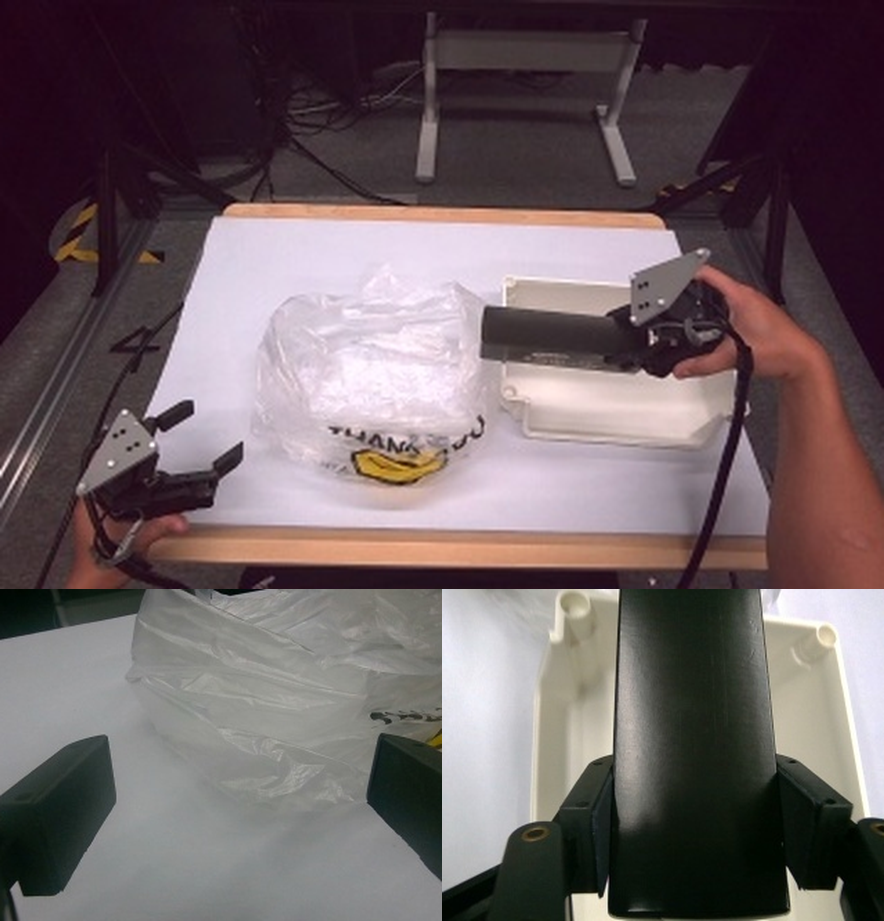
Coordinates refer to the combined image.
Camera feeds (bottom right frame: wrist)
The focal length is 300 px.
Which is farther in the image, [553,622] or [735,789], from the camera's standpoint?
[553,622]

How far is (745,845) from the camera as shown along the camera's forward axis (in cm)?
8.2

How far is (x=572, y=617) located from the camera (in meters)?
0.170

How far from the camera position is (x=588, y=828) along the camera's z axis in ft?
0.227

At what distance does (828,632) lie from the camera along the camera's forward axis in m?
0.214

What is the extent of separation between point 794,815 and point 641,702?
0.176 feet

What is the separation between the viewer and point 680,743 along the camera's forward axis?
0.089 metres

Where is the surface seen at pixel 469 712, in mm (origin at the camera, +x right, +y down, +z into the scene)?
(-142, -31, 221)

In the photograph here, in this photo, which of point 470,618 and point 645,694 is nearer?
point 645,694

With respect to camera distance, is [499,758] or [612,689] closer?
[499,758]

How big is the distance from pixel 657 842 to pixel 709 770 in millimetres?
25

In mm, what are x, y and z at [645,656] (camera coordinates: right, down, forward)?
(-5, -32, 96)

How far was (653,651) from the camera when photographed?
0.096 metres

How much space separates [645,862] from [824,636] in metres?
0.212

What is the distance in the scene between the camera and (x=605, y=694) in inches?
9.72

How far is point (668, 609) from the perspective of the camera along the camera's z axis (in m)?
0.101

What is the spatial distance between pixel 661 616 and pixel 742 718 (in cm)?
4.4
